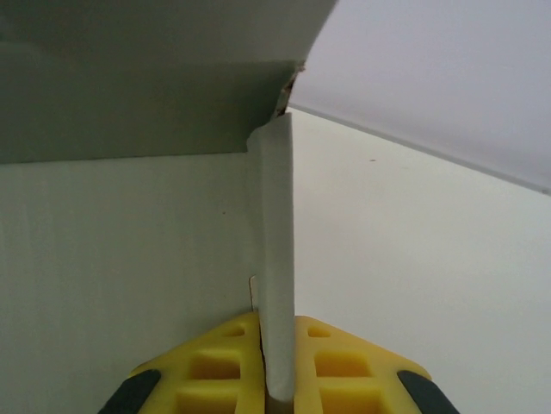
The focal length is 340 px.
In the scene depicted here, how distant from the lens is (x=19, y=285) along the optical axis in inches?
4.36

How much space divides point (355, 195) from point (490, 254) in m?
0.154

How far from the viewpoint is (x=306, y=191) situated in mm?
425

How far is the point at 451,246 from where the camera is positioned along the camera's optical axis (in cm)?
35.1

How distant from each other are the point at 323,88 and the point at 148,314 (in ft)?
1.551

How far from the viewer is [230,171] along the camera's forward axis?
113 millimetres

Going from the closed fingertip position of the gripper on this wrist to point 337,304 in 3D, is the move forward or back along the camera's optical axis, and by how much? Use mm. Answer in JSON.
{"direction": "forward", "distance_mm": 226}

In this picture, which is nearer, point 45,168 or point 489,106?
point 45,168

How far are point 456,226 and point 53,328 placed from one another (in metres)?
0.375

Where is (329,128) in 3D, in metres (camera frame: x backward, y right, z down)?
(-0.512, 0.079, -0.118)

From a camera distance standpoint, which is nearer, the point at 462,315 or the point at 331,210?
the point at 462,315

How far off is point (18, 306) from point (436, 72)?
44.3cm

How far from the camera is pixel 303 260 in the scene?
0.356 m

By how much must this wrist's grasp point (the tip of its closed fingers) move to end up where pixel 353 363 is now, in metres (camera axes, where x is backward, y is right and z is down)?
(0.023, 0.015, -0.003)

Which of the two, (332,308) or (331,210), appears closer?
(332,308)

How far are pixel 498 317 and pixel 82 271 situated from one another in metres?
0.331

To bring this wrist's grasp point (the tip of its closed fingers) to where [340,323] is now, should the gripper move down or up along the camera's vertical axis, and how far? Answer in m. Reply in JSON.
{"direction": "down", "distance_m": 0.071}

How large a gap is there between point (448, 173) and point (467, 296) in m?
0.173

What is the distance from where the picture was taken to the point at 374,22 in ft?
1.321

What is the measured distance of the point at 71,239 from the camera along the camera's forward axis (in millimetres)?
113

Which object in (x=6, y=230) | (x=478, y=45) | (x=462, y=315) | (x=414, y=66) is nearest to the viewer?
(x=6, y=230)

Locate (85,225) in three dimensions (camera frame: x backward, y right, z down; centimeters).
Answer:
(-11.3, -6.5, 0.6)

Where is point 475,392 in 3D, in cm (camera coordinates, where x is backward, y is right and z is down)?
(-26.0, 15.5, 14.5)

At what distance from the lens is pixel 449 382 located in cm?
26.6

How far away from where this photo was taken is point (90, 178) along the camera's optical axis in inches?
4.46

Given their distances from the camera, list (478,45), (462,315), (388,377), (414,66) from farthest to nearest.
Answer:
(414,66) > (478,45) > (462,315) > (388,377)

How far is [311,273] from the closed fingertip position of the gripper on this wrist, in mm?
254
